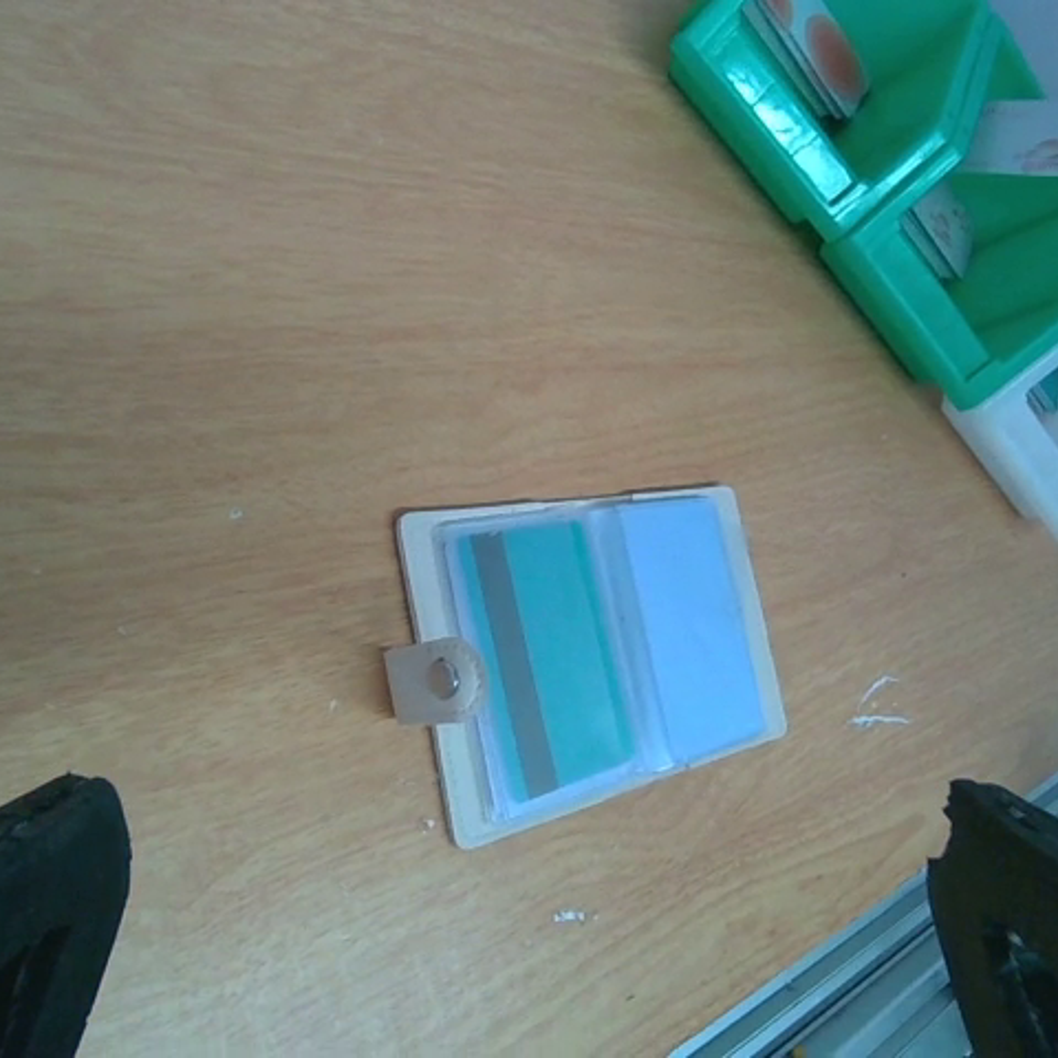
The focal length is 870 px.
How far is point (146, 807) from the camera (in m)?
0.21
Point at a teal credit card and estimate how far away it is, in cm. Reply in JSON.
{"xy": [560, 721], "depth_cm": 28.3}
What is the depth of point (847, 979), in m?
0.34
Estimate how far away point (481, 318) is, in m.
0.31
